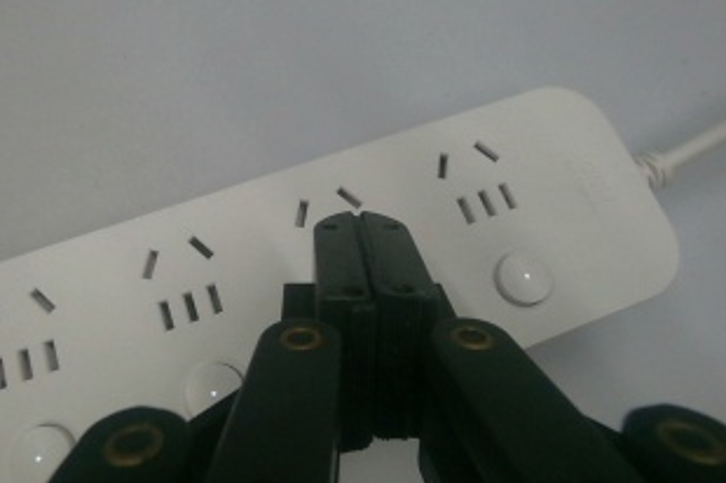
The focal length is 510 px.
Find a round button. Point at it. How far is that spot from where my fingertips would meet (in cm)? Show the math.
Where the fingertips would meet: pixel (341, 252), depth ≈ 11.2 cm
Round button: pixel (523, 277), depth ≈ 13.2 cm
Ahead = object depth - fingertip depth = 13.2 - 11.2 = 2.0 cm
Right of the fingertips ≈ 4.9 cm
Down from the fingertips ≈ 0.8 cm
Total distance = sqrt(ahead^2 + right^2 + down^2) = sqrt(2.0^2 + 4.9^2 + 0.8^2) = 5.4 cm
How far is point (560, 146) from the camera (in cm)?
14.6
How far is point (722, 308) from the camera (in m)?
0.164
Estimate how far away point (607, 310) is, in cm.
13.2
